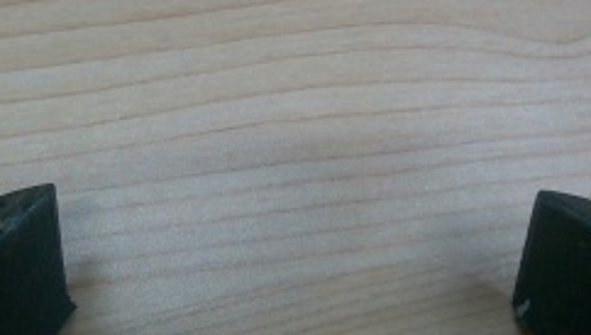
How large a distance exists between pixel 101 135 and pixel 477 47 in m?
0.091

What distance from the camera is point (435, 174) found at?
0.116 m

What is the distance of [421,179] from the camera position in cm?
11.6

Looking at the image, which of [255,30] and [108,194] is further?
[255,30]

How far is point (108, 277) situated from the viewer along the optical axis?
9.8 centimetres

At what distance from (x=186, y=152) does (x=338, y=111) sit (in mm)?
35

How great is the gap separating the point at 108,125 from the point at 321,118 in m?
0.047

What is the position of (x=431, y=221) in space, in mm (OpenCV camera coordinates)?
(27, 11, 111)

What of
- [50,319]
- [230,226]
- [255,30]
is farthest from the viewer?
[255,30]

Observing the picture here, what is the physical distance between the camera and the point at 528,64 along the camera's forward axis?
13.4cm

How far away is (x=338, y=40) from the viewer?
132 millimetres

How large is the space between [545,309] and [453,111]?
0.172ft

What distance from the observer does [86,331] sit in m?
0.093

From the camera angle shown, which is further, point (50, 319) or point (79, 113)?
point (79, 113)

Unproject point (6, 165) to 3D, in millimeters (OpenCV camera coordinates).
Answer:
(-62, -1, 108)

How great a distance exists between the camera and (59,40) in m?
0.125

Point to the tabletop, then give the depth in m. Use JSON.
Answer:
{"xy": [274, 64], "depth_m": 0.127}

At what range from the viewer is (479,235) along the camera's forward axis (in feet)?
0.362
